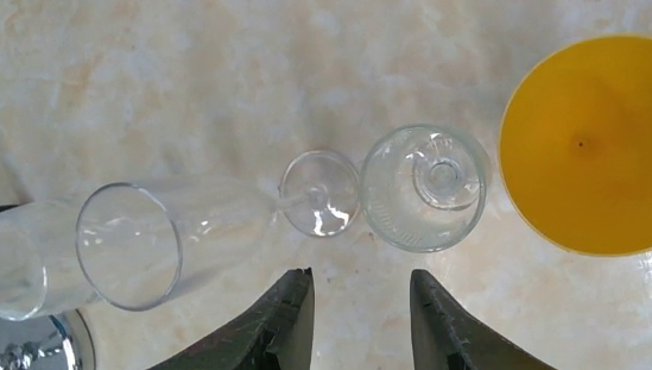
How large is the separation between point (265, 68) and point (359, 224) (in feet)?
0.47

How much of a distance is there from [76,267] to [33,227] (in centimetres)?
2.9

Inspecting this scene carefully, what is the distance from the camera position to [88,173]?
1.612 ft

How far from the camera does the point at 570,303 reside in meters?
0.34

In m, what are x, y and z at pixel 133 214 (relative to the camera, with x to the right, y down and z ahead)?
(-0.076, 0.012, 0.212)

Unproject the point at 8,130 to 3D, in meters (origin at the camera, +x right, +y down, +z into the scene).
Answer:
(-0.304, -0.052, 0.522)

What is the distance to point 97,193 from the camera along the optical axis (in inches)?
8.49

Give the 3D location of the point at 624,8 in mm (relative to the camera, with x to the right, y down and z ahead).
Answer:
(193, -114, 319)

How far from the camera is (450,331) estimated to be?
92 millimetres

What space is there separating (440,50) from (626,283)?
20.7cm

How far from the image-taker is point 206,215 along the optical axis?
232mm

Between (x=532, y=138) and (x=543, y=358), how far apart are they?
218 millimetres

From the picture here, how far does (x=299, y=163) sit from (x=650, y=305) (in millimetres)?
273

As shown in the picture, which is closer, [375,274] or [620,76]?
[620,76]

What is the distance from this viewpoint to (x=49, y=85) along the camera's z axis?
0.50 metres

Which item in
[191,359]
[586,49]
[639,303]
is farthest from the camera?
[639,303]

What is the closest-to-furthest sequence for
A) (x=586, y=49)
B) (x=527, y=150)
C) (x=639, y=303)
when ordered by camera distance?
1. (x=586, y=49)
2. (x=527, y=150)
3. (x=639, y=303)

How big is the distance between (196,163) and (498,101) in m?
0.25

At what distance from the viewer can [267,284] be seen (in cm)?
43.4

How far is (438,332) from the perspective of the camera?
9.4 cm

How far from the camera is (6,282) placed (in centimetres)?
28.5

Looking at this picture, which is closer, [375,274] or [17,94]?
[375,274]
